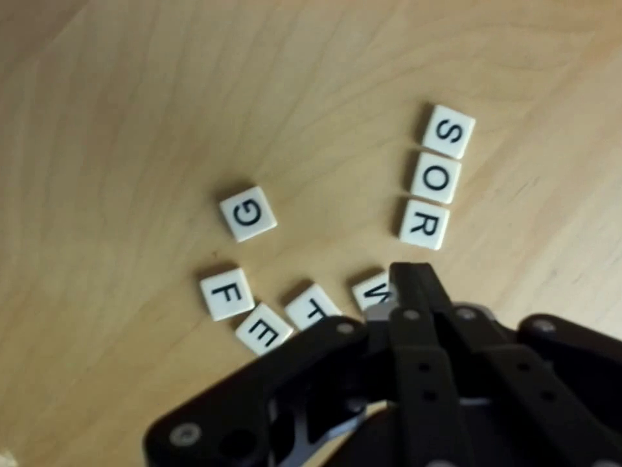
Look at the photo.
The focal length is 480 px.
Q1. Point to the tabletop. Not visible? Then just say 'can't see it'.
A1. column 105, row 130

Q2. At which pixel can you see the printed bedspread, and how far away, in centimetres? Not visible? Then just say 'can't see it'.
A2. can't see it

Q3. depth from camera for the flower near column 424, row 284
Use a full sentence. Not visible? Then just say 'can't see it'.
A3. can't see it

